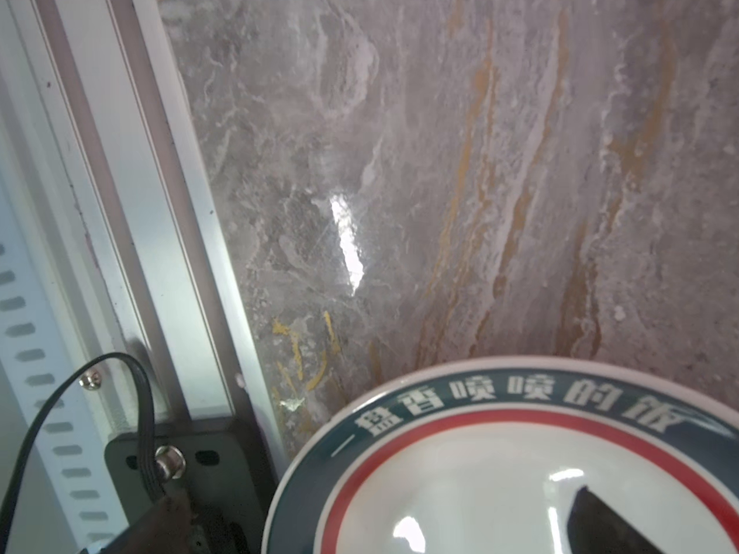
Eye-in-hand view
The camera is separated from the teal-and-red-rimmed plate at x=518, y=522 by 121 millimeters.
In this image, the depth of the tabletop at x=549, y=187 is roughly 108 millimeters.
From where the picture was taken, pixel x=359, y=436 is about 121 millimeters away.
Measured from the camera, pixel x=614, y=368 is 94 millimeters away.
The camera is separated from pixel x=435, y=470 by 124 millimeters.
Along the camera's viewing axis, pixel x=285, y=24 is 118 millimeters out.
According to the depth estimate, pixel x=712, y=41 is 92 millimeters from the camera.
